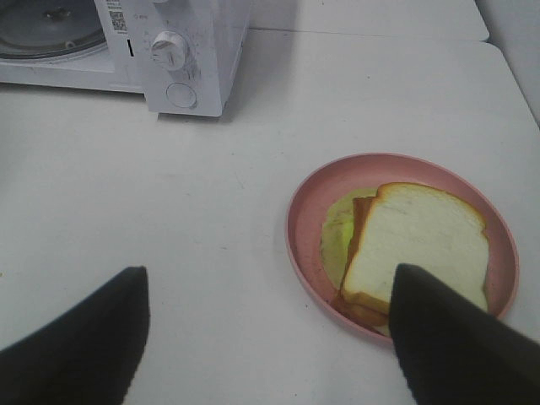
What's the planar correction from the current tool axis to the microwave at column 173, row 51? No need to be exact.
left: 4 inches, up: 2 inches
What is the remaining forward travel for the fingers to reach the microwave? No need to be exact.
14 inches
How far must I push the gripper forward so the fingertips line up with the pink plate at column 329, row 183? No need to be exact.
13 inches
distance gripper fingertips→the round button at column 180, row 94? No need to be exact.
16 inches
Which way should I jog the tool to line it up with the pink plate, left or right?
right
